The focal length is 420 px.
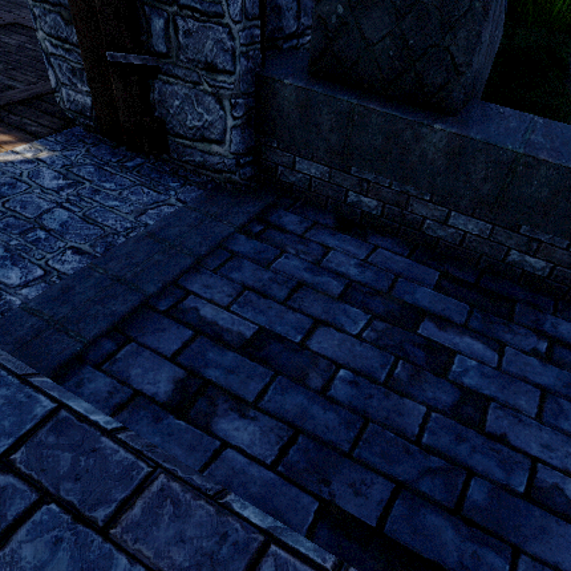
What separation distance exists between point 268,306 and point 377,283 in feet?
3.04

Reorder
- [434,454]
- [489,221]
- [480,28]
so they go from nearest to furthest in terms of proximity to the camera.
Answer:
[434,454]
[480,28]
[489,221]

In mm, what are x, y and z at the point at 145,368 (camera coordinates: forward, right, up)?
(2698, -858, -525)

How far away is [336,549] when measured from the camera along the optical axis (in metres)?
1.96

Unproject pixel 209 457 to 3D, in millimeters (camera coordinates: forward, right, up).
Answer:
(2279, -402, -931)

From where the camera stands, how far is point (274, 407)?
2505mm

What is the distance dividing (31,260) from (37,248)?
0.15 meters

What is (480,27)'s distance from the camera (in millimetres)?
2993

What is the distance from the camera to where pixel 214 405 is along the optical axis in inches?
99.4

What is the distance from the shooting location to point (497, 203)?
328 centimetres

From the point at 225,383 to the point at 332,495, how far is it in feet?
3.02

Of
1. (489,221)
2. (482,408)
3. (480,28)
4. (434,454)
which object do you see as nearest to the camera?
(434,454)

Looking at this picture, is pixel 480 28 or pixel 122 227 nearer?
pixel 480 28

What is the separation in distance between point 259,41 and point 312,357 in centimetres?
271

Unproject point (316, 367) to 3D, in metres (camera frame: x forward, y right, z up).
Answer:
(2.77, 0.22, -0.55)

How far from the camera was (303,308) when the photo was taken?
125 inches

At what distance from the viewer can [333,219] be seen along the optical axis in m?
4.10

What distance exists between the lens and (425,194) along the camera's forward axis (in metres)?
3.57

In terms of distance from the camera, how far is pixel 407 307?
10.7 ft

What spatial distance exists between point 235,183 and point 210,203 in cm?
37

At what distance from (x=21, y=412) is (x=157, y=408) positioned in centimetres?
121

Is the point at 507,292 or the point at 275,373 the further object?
the point at 507,292

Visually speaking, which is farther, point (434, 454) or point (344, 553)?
point (434, 454)
